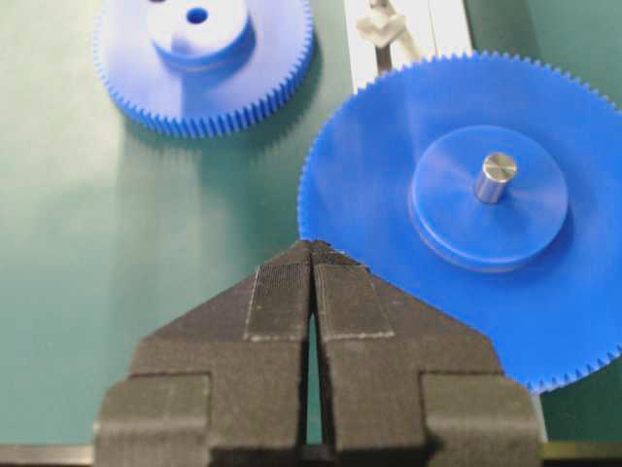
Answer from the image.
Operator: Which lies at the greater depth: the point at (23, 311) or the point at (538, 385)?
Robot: point at (23, 311)
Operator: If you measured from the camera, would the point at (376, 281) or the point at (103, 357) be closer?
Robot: point at (376, 281)
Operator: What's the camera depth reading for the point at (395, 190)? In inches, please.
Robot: 9.9
